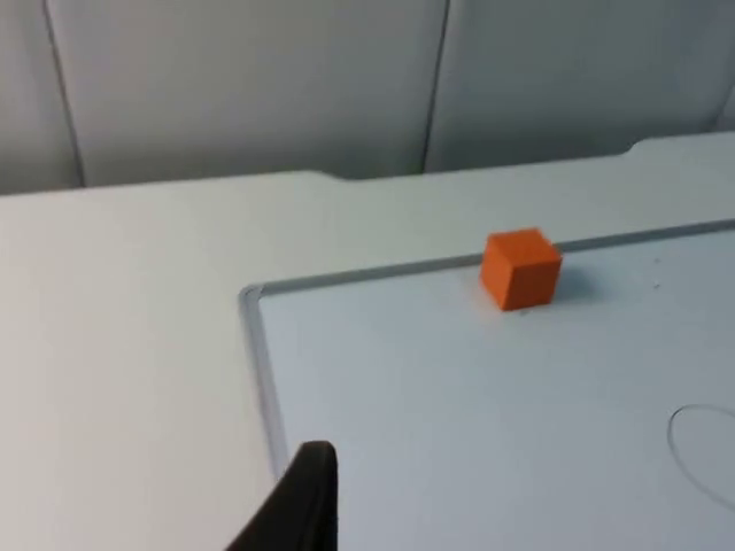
Would you say the orange cube is wider than 10 cm?
(a) No
(b) Yes
a
How far away from the viewer does the orange cube sit?
(a) 8.3 cm
(b) 30.9 cm
(c) 16.0 cm
(d) 59.6 cm
d
